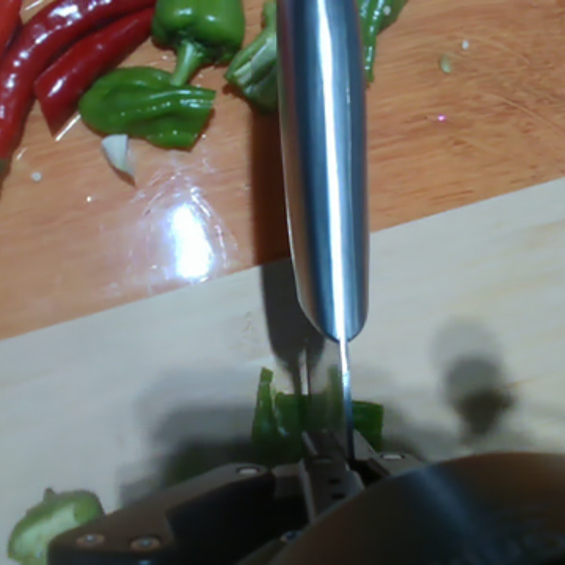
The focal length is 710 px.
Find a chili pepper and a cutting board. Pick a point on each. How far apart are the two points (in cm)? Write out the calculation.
Chili pepper: pixel (198, 25), depth ≈ 28.7 cm
Cutting board: pixel (506, 346), depth ≈ 28.7 cm
Gap in the image plane ≈ 17.9 cm
Depth gap = 28.7 - 28.7 = 0.0 cm
Distance = sqrt(gap in the image plane^2 + depth gap^2) = sqrt(17.9^2 + 0.0^2) = 17.9 cm
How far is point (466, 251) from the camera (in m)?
0.289
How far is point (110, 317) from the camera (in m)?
0.282
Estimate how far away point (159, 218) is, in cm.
30.1
